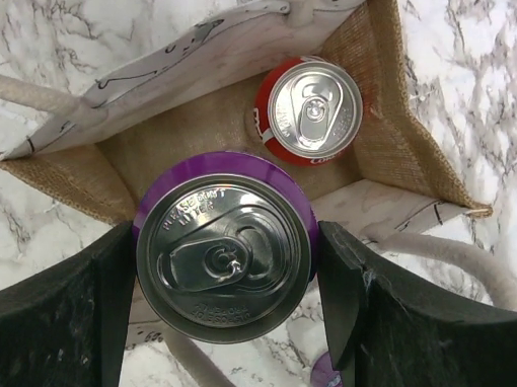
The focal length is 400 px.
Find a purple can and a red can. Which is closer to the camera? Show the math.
Purple can: at (226, 224), depth ≈ 12.1 cm
Red can: at (309, 100), depth ≈ 22.2 cm
Comparison: 12.1 < 22.2
Closer: purple can
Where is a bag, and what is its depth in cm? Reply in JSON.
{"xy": [186, 118], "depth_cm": 33.2}
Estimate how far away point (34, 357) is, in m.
0.07
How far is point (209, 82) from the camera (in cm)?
30.5
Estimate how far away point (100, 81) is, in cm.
17.9
